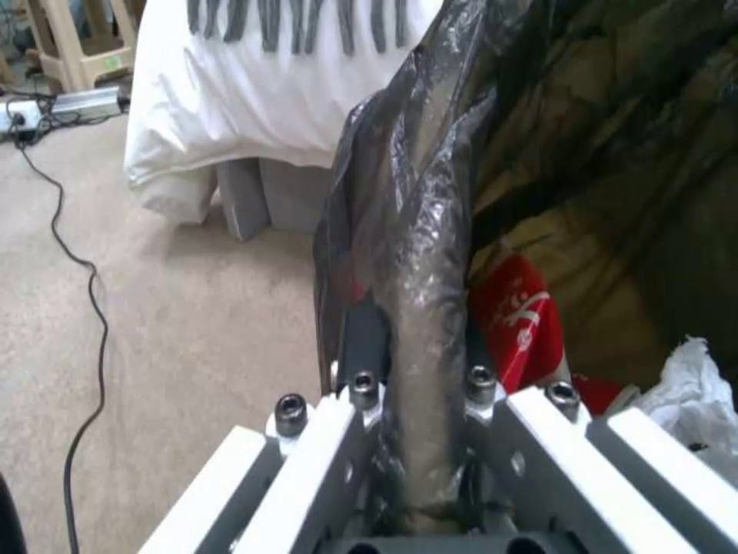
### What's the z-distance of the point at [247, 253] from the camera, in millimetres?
948 millimetres

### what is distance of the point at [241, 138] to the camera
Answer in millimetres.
784 millimetres

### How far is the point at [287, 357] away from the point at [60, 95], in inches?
64.5 inches

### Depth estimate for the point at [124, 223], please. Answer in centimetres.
104.8 centimetres

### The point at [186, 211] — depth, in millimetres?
973 millimetres

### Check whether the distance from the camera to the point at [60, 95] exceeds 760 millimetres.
yes

